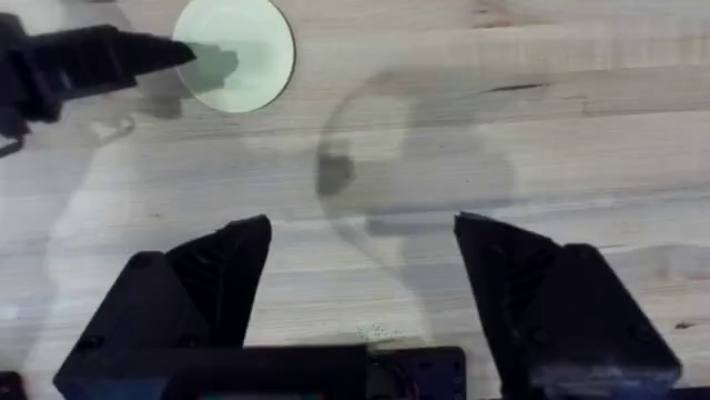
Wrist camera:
Is the plate @ (250, 50) more than 60 centimetres from where the picture was taken?
Answer:
No
farther from camera: the surface at (348, 362) or the surface at (480, 378)? Reply in plain English.
Answer:
The surface at (480, 378), I'd say.
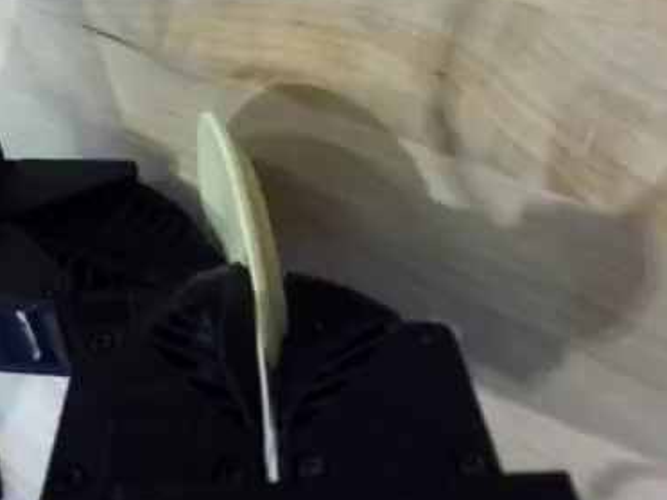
Is the surface at (361, 185) more than 15 centimetres from where the picture was taken?
Answer:
Yes
farther from camera: the surface at (303, 422) or the surface at (192, 43)? Reply in plain English.
Answer:
The surface at (192, 43), I'd say.
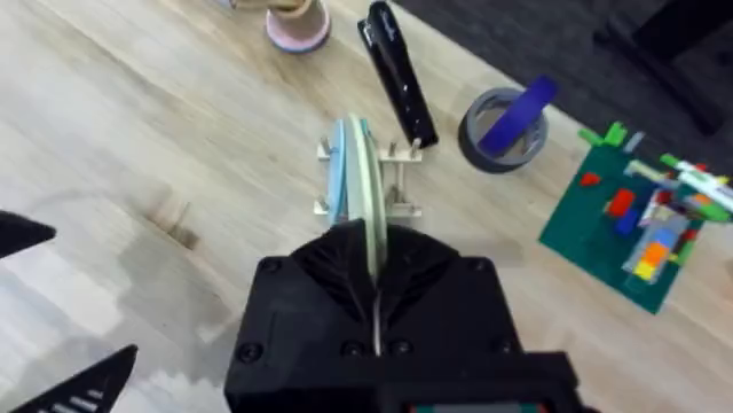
Is the dish rack @ (401, 207) more than 100 centimetres from where the picture was taken?
Answer:
No
